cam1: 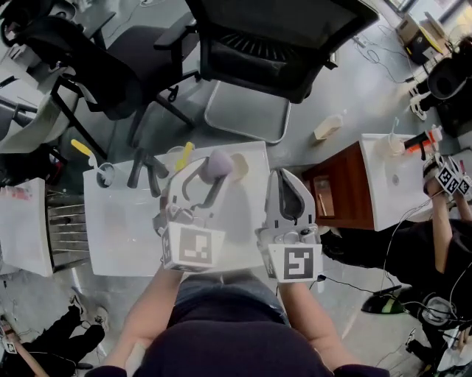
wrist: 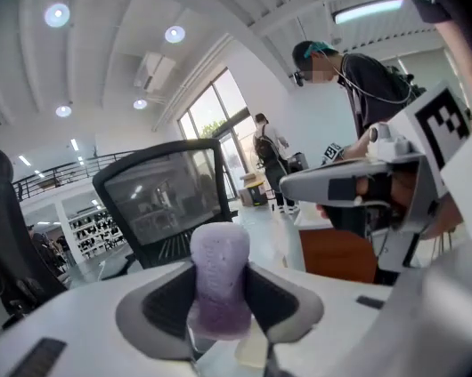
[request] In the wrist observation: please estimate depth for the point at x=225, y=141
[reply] approx. 14.9 ft
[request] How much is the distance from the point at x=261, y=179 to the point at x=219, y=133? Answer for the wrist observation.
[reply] approx. 7.6 ft
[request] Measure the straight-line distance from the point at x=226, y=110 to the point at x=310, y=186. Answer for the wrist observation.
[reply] approx. 15.5 ft
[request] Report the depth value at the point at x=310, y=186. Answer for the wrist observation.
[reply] approx. 0.4 ft
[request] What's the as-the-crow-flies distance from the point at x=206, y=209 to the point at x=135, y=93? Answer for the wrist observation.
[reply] approx. 20.8 ft
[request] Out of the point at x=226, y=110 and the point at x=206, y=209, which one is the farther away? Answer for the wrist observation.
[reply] the point at x=226, y=110
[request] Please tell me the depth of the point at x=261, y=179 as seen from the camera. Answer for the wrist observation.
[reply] approx. 11.2 ft
